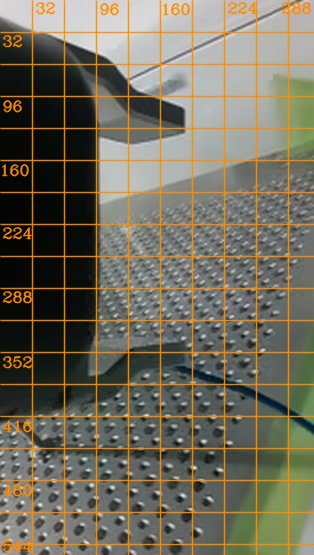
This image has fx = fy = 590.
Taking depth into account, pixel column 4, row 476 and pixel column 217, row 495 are 20.7 cm apart.
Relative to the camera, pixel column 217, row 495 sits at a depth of 36.3 cm.
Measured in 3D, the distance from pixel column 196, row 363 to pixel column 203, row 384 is 2.7 cm.
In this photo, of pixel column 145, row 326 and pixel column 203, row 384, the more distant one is pixel column 145, row 326.
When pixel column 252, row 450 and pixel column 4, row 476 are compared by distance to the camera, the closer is pixel column 252, row 450.
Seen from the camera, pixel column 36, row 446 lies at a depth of 48.8 cm.
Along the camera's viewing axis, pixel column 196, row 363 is 46.8 cm out.
